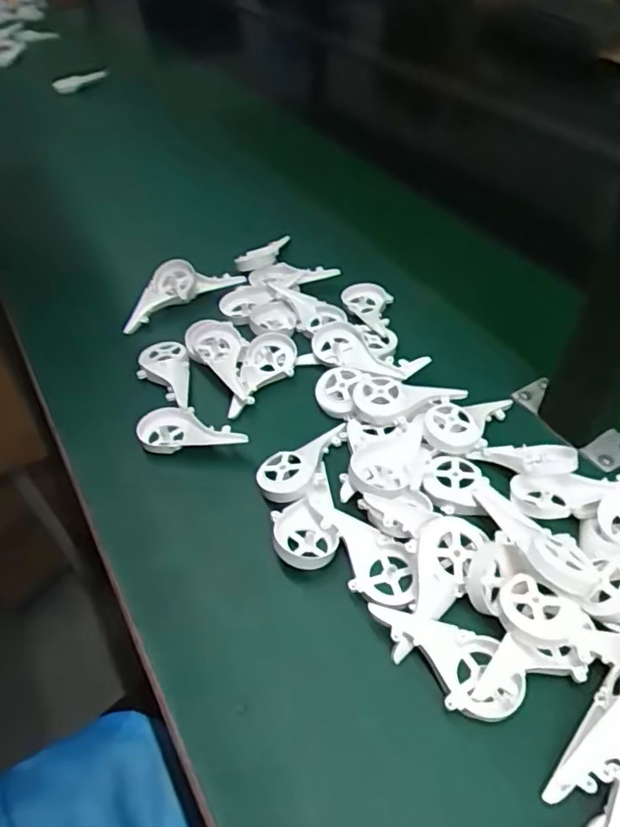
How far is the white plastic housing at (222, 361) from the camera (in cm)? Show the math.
Edges: (184, 338), (253, 401)
Physical size ≈ 8.6 cm
Size in pixels = √((253 − 184)² + (401 − 338)²) = 93 px
Focal length ≈ 580 px
Depth = focal length × physical size / size in pixels = 580 × 8.6 / 93 = 53.6 cm
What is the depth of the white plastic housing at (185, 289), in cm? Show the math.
Edges: (122, 331), (244, 276)
Physical size ≈ 13.8 cm
Size in pixels = √((244 − 122)² + (331 − 276)²) = 134 px
Depth = focal length × physical size / size in pixels = 580 × 13.8 / 134 = 59.7 cm
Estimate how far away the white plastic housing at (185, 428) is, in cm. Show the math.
Edges: (144, 449), (246, 435)
Physical size ≈ 8.6 cm
Size in pixels = √((246 − 144)² + (449 − 435)²) = 103 px
Depth = focal length × physical size / size in pixels = 580 × 8.6 / 103 = 48.4 cm
